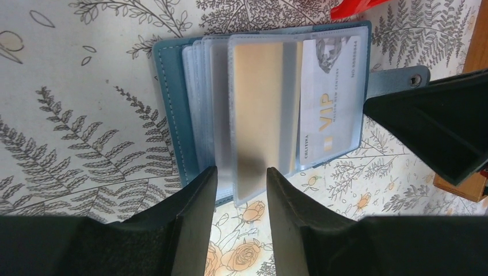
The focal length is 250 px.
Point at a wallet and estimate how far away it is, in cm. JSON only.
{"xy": [266, 90], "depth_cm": 13.8}
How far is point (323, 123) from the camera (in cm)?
17.9
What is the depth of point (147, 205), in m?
0.141
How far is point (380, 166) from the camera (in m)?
0.255
